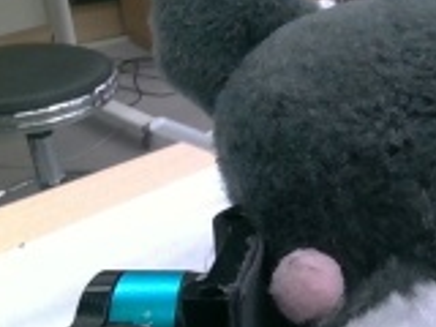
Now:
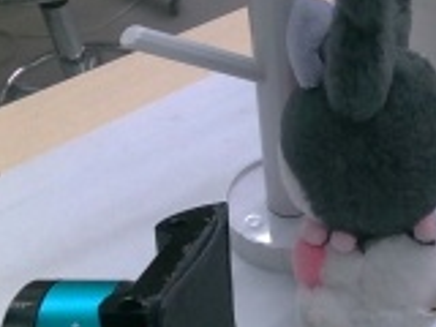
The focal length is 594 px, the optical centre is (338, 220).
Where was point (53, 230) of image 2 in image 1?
[68, 283]
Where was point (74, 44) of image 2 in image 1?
[55, 171]
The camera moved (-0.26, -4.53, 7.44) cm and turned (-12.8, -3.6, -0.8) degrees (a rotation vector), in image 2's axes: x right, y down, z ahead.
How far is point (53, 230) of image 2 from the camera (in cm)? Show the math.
Match in image 1: (68, 283)
Lens distortion: small
With the camera's turn undone = (68, 283) rotated by (12.8, 3.6, 0.8) degrees = (112, 146)
Shift in y = 146 − 230 = -84 px
Pixels from centre = 146 − 220 = -74 px
Depth = (focal length × move down − pixels from centre × move ahead) / shift = (594 × (-4.53) − (-74) × 7.44) / (-84) = (-2690.82 − (-550.56)) / (-84) = -2140.26 / (-84) = 25.5 cm
